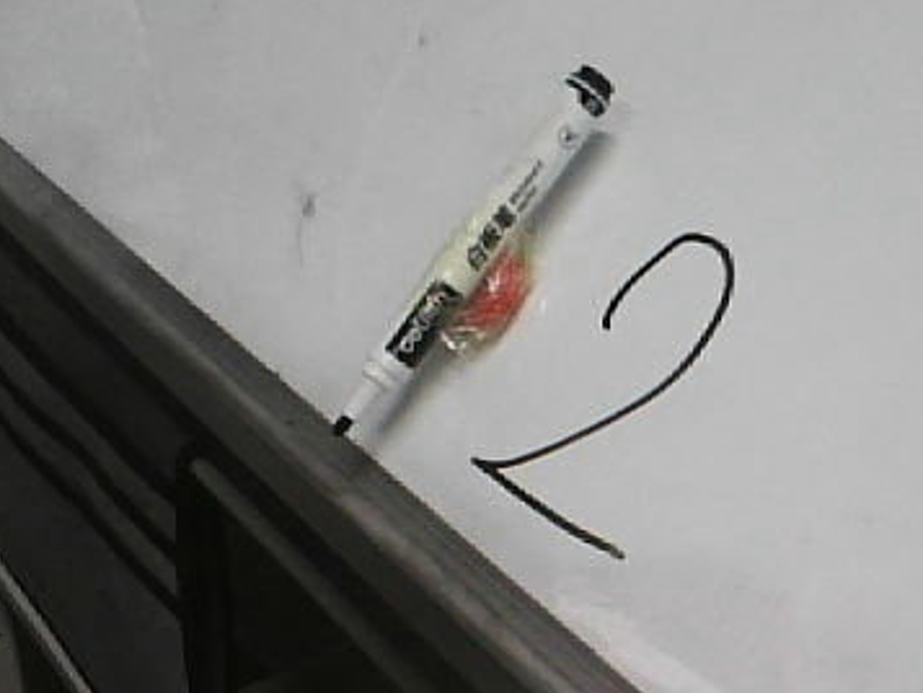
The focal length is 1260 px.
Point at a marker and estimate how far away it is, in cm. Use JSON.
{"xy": [489, 231], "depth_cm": 38.9}
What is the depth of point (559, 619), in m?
0.354
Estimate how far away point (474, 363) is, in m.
0.404
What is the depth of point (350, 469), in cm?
41.3
